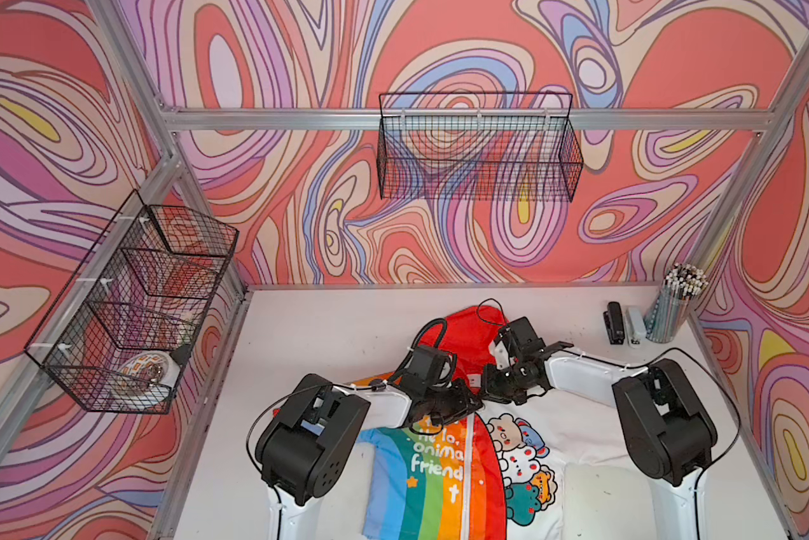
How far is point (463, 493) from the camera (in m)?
0.865
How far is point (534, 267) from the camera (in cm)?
122.6
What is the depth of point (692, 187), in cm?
105.3
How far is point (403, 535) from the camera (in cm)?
83.4
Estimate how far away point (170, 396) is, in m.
0.667
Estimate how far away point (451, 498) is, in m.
0.864
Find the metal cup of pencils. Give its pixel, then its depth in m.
(683, 285), 0.976 m
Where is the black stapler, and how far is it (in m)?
(615, 325), 1.101 m
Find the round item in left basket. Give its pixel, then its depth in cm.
(152, 374), 71.8 cm
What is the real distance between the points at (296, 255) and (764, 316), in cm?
107.1
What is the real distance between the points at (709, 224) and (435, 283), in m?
0.684
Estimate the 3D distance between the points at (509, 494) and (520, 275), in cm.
59.7
